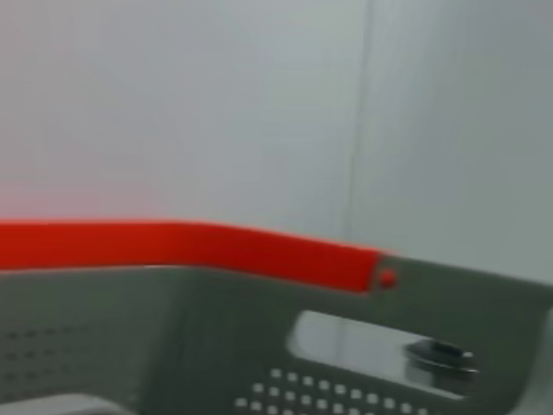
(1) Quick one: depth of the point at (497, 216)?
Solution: Roughly 0.852 m.
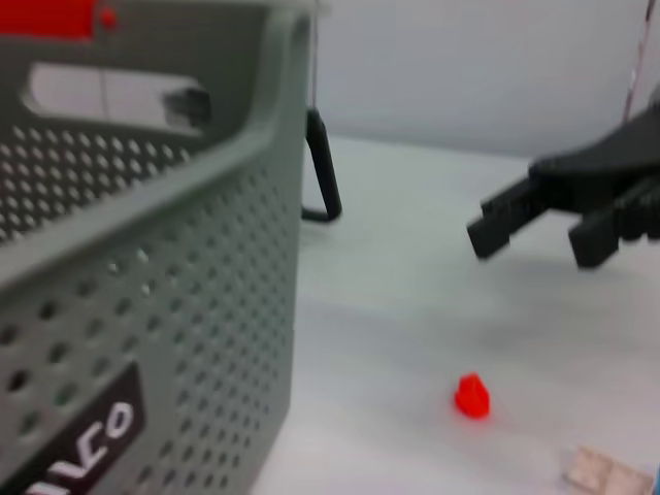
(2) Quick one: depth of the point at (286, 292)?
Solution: Roughly 0.262 m.
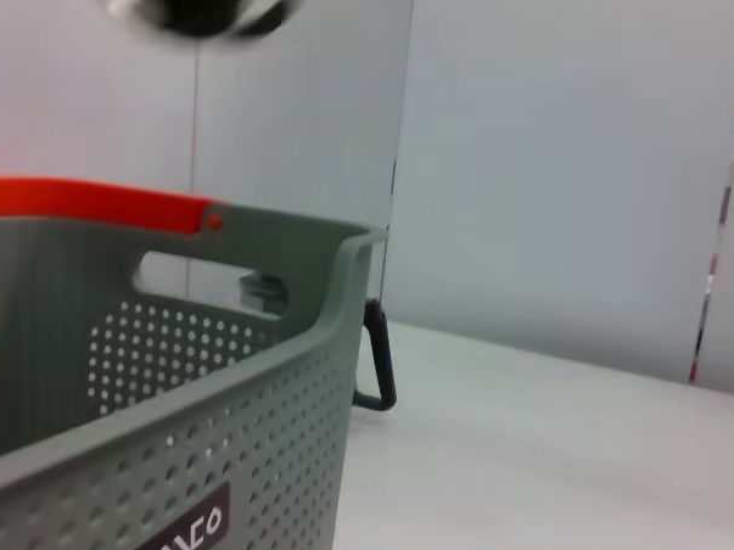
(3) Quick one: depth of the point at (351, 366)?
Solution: Roughly 0.372 m.
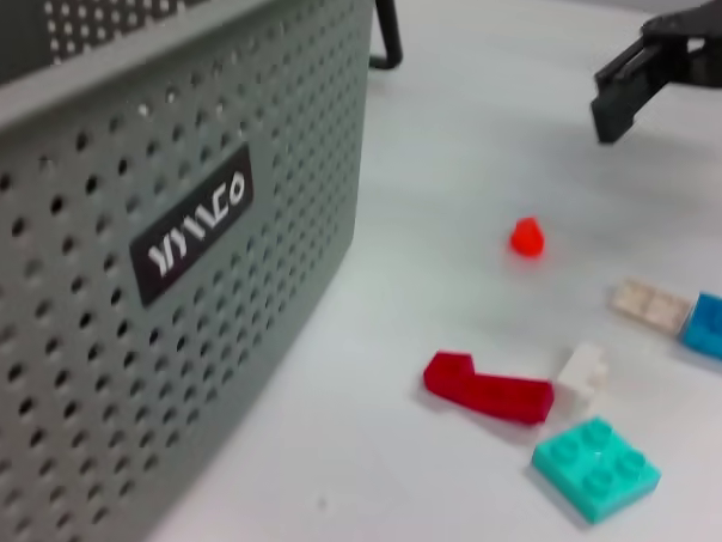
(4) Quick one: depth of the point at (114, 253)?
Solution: Roughly 0.170 m.
